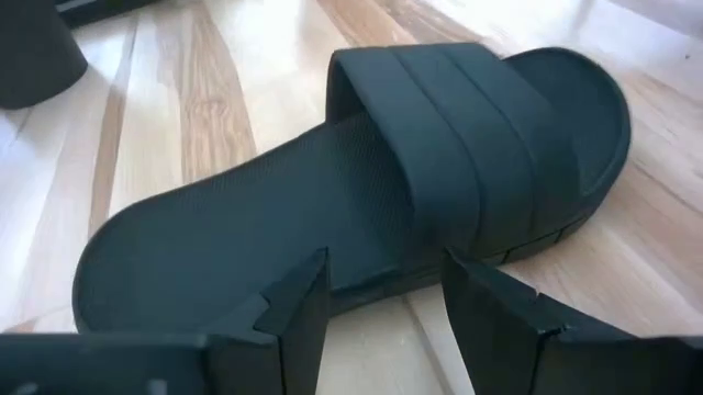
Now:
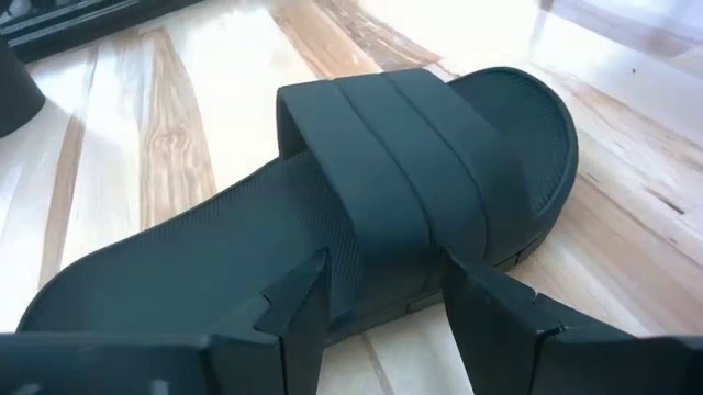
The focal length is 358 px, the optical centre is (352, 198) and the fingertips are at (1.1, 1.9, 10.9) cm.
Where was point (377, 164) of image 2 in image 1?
[433, 128]
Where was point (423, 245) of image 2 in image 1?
[473, 211]
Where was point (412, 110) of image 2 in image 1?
[468, 81]
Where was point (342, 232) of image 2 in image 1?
[388, 195]
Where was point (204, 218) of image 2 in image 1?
[251, 178]
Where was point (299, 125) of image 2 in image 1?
[356, 87]
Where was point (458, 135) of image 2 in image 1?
[513, 108]
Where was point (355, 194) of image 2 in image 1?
[412, 154]
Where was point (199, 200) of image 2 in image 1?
[241, 162]
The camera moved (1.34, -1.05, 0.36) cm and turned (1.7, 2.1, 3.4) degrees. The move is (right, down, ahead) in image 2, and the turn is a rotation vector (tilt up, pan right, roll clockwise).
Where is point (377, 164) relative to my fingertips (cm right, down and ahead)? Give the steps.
Match in image 1: (433, 128)
Lens distortion: small
Corrected for the turn = (433, 128) rotated by (-1.7, -2.1, -3.4) degrees = (415, 135)
Shift in x = 415 - 377 = 38 px
Pixels from centre = 415 - 352 = 63 px
Depth = (focal length · move right - pixels from centre · move ahead) / shift = (358 · 1.34 - 63 · 0.36) / 38 = (479.72 - 22.68) / 38 = 457.04 / 38 = 12.0 cm
Right of the camera = (x - centre x) · depth / focal length = (377 - 352) · 12.0 / 358 = 0.8 cm
Down from the camera = (y - centre y) · depth / focal length = (164 - 198) · 12.0 / 358 = -1.1 cm
Offset = (right, down, depth) - fingertips = (0.8, -1.1, 12.0) - (1.1, 1.9, 10.9) = (-0.3, -3.0, 1.1) cm
Is that point where the fingertips would close? no
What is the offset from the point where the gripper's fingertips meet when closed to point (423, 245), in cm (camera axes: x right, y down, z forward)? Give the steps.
Match in image 1: (473, 211)
Lens distortion: small
Corrected for the turn = (473, 211) rotated by (-1.7, -2.1, -3.4) degrees = (460, 215)
Shift in x = 460 - 423 = 37 px
Pixels from centre = 460 - 352 = 108 px
Depth = (focal length · move right - pixels from centre · move ahead) / shift = (358 · 1.34 - 108 · 0.36) / 37 = (479.72 - 38.88) / 37 = 440.84 / 37 = 11.9 cm
Right of the camera = (x - centre x) · depth / focal length = (423 - 352) · 11.9 / 358 = 2.4 cm
Down from the camera = (y - centre y) · depth / focal length = (245 - 198) · 11.9 / 358 = 1.6 cm
Offset = (right, down, depth) - fingertips = (2.4, 1.6, 11.9) - (1.1, 1.9, 10.9) = (1.3, -0.3, 1.0) cm
Is that point where the fingertips would close? maybe
